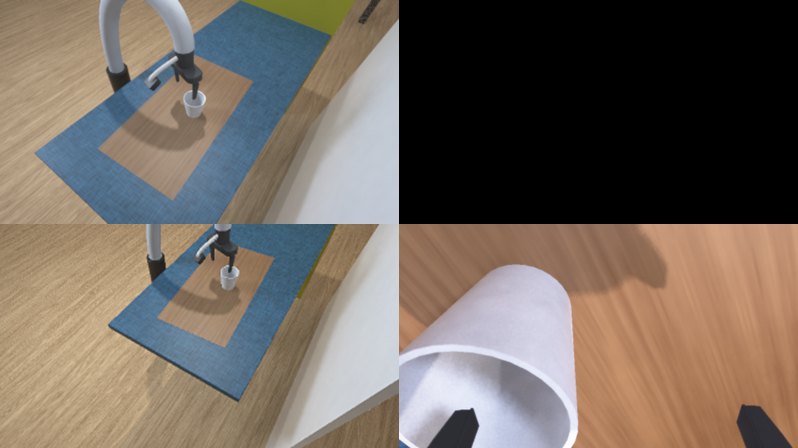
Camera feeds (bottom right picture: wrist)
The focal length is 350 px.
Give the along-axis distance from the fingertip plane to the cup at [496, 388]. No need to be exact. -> 2 in from the fingertips.
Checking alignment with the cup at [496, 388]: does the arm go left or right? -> For the cup at [496, 388], it's left.
